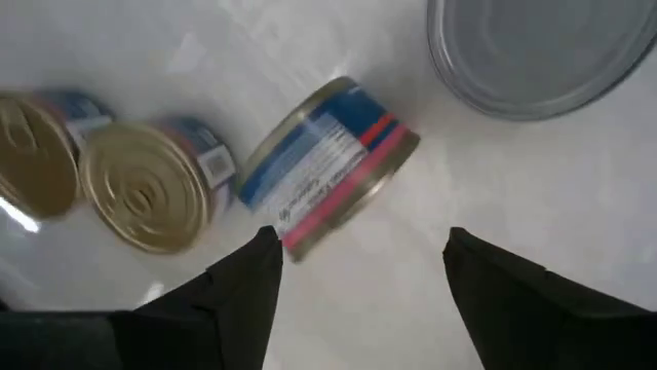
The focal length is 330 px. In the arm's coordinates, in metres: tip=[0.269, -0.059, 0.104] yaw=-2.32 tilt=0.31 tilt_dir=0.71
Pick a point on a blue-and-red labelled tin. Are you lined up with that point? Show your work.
Blue-and-red labelled tin: at (341, 144)
Going straight down, the gripper lands at: (400, 170)
Gap right in the picture ≈ -0.014 m
Gap up in the picture ≈ 0.030 m
Picture right, in the arm's axes = (cos(yaw), sin(yaw)) = (cos(-2.32), sin(-2.32)) = (-0.681, -0.732)
Picture up, in the arm's axes = (-sin(yaw), cos(yaw)) = (0.732, -0.681)
Move = gap right * picture right + gap up * picture up = -0.014 * (-0.681, -0.732) + 0.030 * (0.732, -0.681) = (0.031, -0.010) m
New position = tip + move = (0.269, -0.059) + (0.031, -0.010) = (0.300, -0.069) m
Length of the move = sqrt(0.031^2 + (-0.010)^2) = 0.033 m
Lined up (within 0.02 m)? 0.033 >= 0.02, so no
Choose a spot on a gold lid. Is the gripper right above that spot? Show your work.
Gold lid: at (39, 185)
Going straight down, the gripper lands at: (400, 170)
Gap right in the picture ≈ -0.223 m
Gap up in the picture ≈ -0.010 m
Picture right, in the arm's axes = (cos(yaw), sin(yaw)) = (cos(-2.32), sin(-2.32)) = (-0.681, -0.732)
Picture up, in the arm's axes = (-sin(yaw), cos(yaw)) = (0.732, -0.681)
Move = gap right * picture right + gap up * picture up = -0.223 * (-0.681, -0.732) + (-0.010) * (0.732, -0.681) = (0.145, 0.170) m
New position = tip + move = (0.269, -0.059) + (0.145, 0.170) = (0.414, 0.111) m
Length of the move = sqrt(0.145^2 + 0.170^2) = 0.223 m
Lined up (within 0.02 m)? 0.223 >= 0.02, so no
